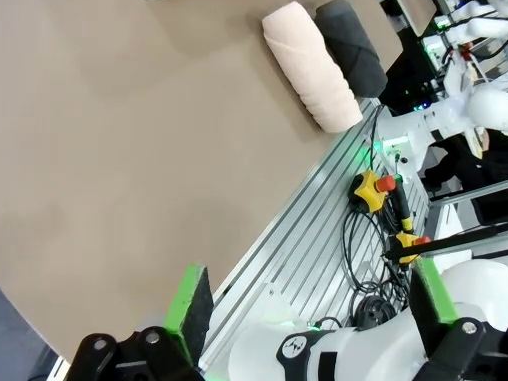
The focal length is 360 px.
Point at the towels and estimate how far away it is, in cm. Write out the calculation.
Location: (311, 65)
Endpoints: (277, 10), (345, 129)
Apparent size = √((345 − 277)² + (129 − 10)²) = 137 px
Actual size ≈ 21.1 cm
Depth = focal length × actual size / apparent size = 360 × 21.1 / 137 = 55.4 cm
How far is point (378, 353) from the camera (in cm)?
36.7
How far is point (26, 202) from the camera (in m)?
0.232
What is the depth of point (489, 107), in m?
0.852
